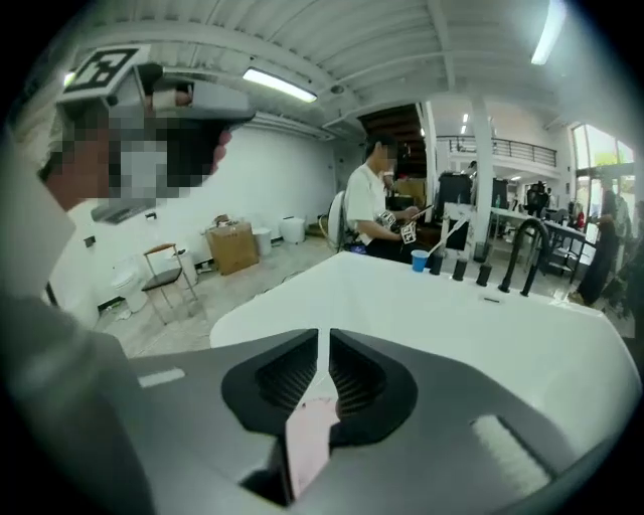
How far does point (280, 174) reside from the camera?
113.80 inches

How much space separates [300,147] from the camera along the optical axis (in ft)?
10.108

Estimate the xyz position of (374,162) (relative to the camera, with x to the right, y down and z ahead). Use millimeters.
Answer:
(292, -547, 796)

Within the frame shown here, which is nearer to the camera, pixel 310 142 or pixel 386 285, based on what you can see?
pixel 386 285

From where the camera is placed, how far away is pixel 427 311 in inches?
14.91

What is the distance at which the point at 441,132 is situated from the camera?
4.354m

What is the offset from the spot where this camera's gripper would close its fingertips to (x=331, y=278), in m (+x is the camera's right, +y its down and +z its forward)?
(0.030, 0.042, 0.484)

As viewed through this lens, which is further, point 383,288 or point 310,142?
point 310,142

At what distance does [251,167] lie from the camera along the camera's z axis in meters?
2.414

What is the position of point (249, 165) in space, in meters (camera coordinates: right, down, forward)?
(-1.413, -1.636, 2.376)

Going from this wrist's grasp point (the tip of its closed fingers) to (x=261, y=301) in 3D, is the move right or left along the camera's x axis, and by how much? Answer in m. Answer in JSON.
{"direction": "left", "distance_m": 0.210}

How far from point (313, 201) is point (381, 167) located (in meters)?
3.103

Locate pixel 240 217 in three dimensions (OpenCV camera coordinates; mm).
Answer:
(-1517, -652, 2460)

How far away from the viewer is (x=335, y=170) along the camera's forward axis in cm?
403.8

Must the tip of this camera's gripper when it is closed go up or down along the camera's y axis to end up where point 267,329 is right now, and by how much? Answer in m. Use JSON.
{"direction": "down", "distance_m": 0.150}

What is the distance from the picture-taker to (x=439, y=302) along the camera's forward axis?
1.317ft

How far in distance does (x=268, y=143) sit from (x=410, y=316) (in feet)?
11.502

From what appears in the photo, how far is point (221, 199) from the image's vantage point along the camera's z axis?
2.148m

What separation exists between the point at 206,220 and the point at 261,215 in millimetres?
996

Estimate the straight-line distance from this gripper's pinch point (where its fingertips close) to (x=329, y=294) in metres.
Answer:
0.401

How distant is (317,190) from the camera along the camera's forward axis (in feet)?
12.304

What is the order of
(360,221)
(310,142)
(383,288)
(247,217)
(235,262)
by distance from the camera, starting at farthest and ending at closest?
(310,142) > (247,217) > (235,262) > (360,221) > (383,288)

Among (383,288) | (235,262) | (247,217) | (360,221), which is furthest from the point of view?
(247,217)

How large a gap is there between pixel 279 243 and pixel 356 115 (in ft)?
10.157

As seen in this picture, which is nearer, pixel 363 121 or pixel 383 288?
pixel 383 288

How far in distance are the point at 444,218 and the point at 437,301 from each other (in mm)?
1868

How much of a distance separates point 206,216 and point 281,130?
2.214 meters
